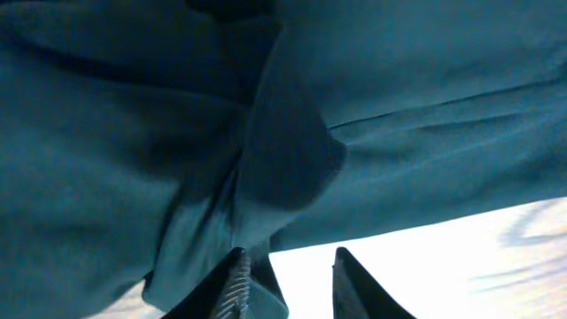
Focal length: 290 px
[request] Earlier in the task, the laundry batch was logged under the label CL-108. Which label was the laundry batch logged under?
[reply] CL-108
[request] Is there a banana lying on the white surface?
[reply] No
[request] gripper to the spot at (265,115): go left or go right?
[reply] left
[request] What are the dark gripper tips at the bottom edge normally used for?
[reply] Gripping and picking things up
[request] would 3 centimeters of forward travel leave the gripper short of the spot at (265,115)
[reply] yes
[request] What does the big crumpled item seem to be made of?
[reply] Fabric
